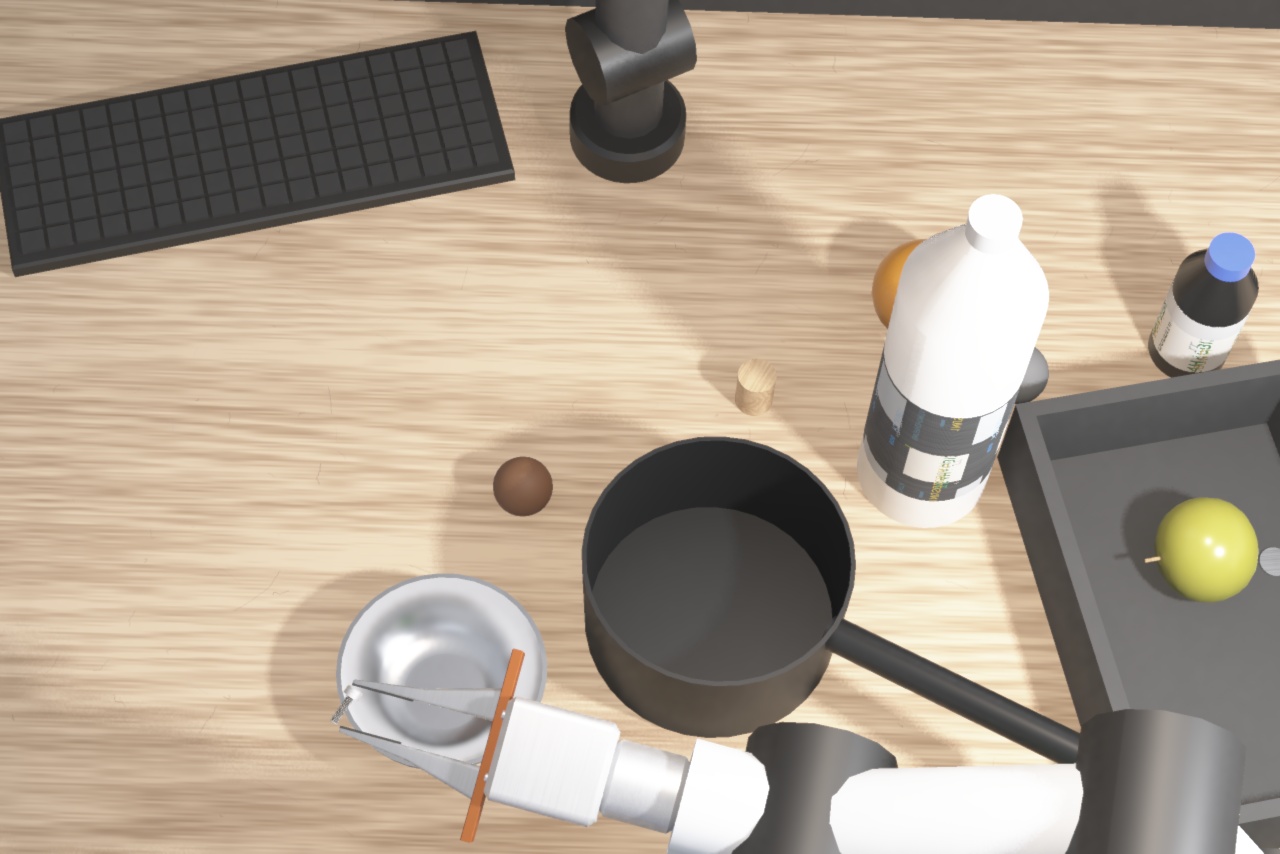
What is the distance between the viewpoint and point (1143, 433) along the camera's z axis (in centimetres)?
158.2

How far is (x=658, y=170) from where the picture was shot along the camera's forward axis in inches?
66.24

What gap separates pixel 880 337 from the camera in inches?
64.38

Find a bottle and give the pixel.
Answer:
(1205, 308)

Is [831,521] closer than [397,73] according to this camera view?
Yes

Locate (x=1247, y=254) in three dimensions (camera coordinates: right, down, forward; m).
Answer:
(0.395, -0.112, 1.525)

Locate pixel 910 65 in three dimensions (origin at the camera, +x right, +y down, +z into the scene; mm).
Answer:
(202, -269, 1747)

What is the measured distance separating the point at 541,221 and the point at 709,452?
0.868 feet

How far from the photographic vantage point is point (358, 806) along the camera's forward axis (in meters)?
1.465

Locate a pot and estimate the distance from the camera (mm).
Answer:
(746, 599), 1534 mm

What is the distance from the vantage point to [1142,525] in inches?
61.75

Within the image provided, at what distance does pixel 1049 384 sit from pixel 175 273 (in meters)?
0.615

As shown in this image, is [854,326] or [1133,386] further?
[854,326]

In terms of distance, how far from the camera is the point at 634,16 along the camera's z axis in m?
1.545

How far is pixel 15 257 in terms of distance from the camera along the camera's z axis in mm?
1630

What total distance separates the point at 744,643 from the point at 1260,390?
1.261ft

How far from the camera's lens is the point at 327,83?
1.705 m

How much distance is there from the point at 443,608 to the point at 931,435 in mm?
332

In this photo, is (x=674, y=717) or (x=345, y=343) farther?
(x=345, y=343)
